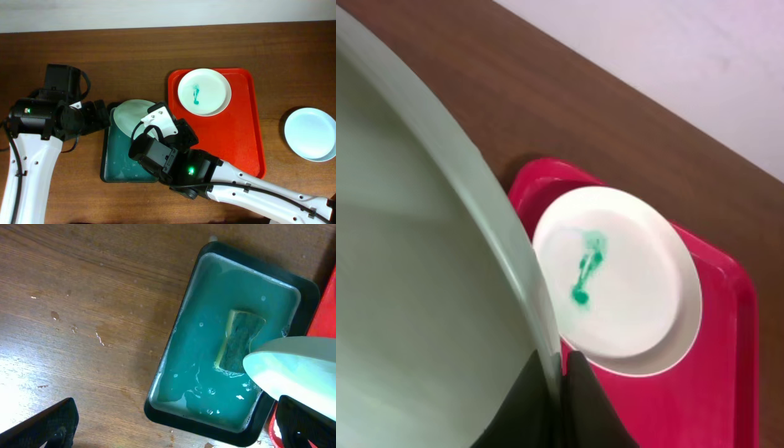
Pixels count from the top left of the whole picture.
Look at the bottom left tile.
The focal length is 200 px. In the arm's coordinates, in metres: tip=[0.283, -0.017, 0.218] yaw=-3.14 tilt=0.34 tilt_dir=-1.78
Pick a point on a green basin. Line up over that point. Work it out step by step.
Green basin: pixel (184, 330)
Spot straight below the gripper: (168, 340)
Gap right in the image ≈ 0.026 m
Gap up in the image ≈ 0.017 m
Image right, in the arm's axes = (cos(yaw), sin(yaw)) = (cos(-3.14), sin(-3.14)) = (-1.000, -0.002)
Image up, in the arm's axes = (-sin(yaw), cos(yaw)) = (0.002, -1.000)
Move = gap right × image right + gap up × image up = 0.026 × (-1.000, -0.002) + 0.017 × (0.002, -1.000) = (-0.026, -0.017) m
Target = tip + move = (0.283, -0.017) + (-0.026, -0.017) = (0.257, -0.034) m
Length of the move = √((-0.026)² + (-0.017)²) = 0.031 m
Lined up before the move (within 0.02 m)? 0.031 ≥ 0.02, so no
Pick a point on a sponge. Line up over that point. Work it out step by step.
Sponge: pixel (239, 342)
Spot straight below the gripper: (168, 340)
Gap right in the image ≈ 0.109 m
Gap up in the image ≈ 0.000 m
Image right, in the arm's axes = (cos(yaw), sin(yaw)) = (cos(-3.14), sin(-3.14)) = (-1.000, -0.002)
Image up, in the arm's axes = (-sin(yaw), cos(yaw)) = (0.002, -1.000)
Move = gap right × image right + gap up × image up = 0.109 × (-1.000, -0.002) + 0.000 × (0.002, -1.000) = (-0.109, 0.000) m
Target = tip + move = (0.283, -0.017) + (-0.109, 0.000) = (0.174, -0.017) m
Length of the move = √((-0.109)² + 0.000²) = 0.109 m
Lined up before the move (within 0.02 m)? 0.109 ≥ 0.02, so no
